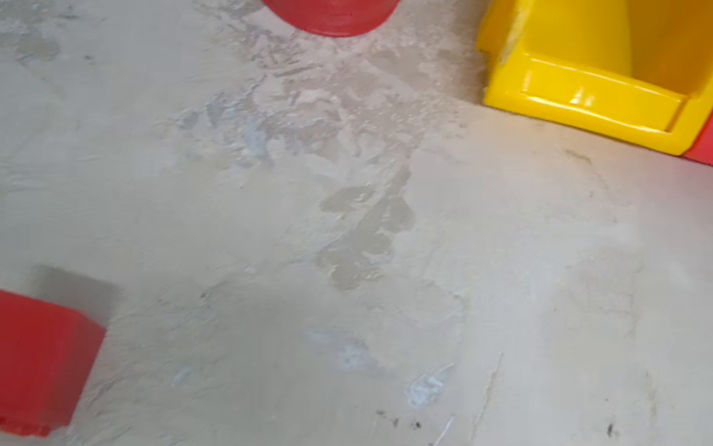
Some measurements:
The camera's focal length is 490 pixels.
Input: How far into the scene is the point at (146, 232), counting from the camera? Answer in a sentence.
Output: I'd estimate 0.230 m.
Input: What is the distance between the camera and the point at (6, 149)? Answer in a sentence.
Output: I'd say 0.235 m.
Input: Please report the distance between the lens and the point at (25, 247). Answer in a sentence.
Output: The camera is 0.220 m from the point at (25, 247).
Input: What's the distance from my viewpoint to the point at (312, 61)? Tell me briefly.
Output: Looks like 0.281 m.
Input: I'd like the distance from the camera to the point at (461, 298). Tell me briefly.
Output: About 0.243 m.
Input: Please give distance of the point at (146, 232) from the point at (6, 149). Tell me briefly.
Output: Straight line: 0.071 m.
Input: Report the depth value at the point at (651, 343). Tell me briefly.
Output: Somewhere near 0.250 m.
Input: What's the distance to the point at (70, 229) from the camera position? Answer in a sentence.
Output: Its depth is about 0.226 m.
